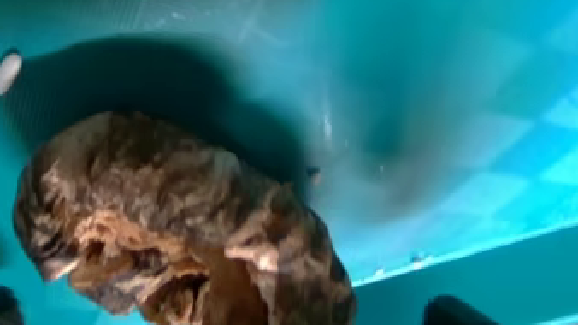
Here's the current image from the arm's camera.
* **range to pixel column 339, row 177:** 93 mm
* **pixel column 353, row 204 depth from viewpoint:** 100 mm
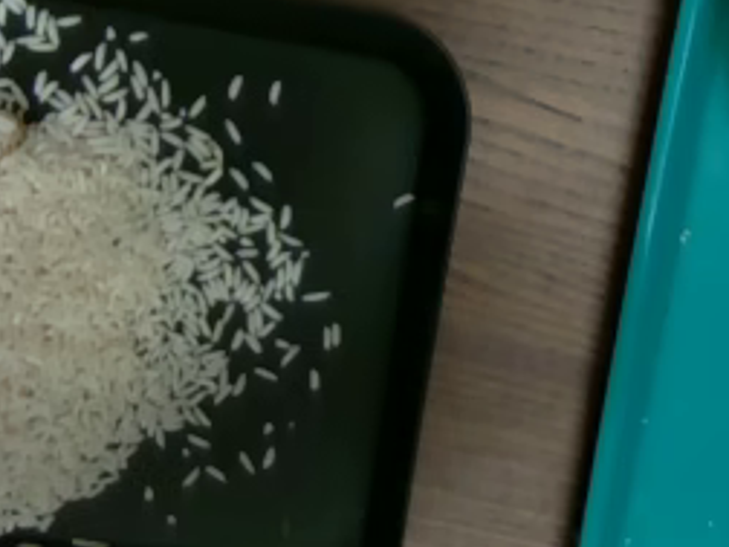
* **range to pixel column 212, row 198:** 267 mm
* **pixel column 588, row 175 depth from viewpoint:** 263 mm
